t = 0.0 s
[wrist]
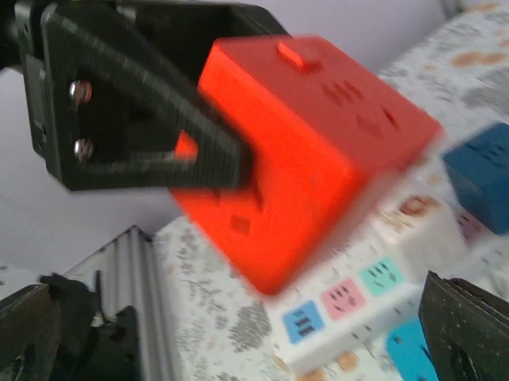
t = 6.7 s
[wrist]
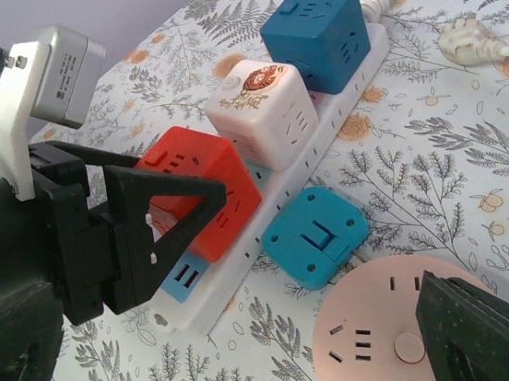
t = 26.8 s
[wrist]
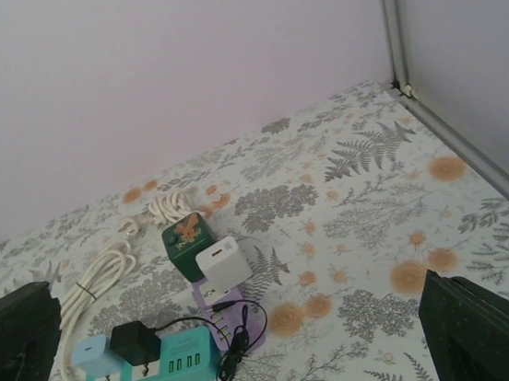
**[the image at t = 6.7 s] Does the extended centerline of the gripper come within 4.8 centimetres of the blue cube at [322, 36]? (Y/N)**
N

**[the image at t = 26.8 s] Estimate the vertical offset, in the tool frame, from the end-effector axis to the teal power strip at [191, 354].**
down by 30.3 centimetres

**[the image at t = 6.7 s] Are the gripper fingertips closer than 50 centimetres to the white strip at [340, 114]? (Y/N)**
Y

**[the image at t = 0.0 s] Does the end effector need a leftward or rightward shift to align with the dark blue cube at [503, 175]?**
right

